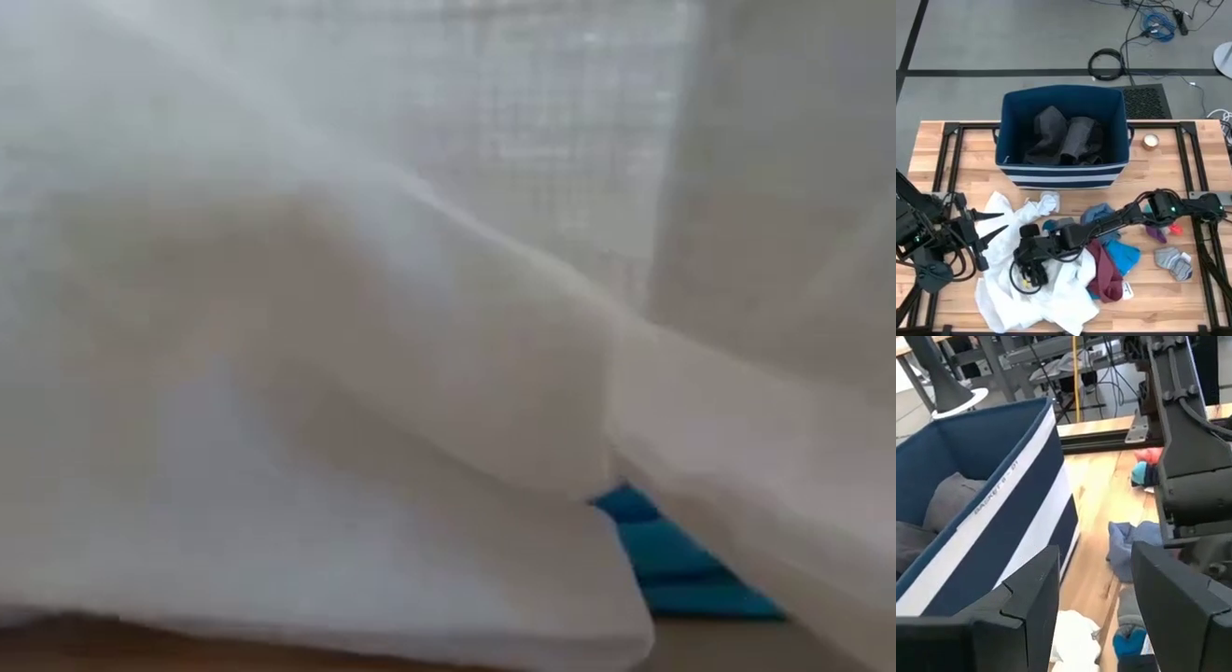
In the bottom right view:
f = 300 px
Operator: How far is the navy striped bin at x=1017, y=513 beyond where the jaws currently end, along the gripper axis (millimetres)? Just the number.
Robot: 248
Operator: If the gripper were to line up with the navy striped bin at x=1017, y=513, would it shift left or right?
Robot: left
